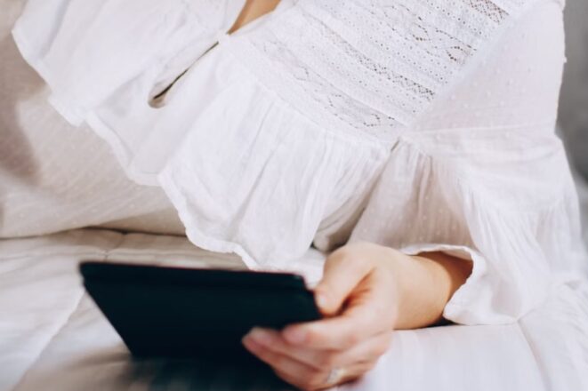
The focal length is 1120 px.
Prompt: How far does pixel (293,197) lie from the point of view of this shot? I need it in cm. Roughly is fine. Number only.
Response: 107

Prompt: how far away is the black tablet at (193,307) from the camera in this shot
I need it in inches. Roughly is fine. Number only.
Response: 33

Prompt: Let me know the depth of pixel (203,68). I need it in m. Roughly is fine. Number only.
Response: 1.05

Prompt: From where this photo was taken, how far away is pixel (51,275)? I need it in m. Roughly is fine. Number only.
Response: 1.11

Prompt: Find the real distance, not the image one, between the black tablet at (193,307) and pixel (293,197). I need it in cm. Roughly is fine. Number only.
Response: 26

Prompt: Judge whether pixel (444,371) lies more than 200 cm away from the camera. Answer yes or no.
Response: no

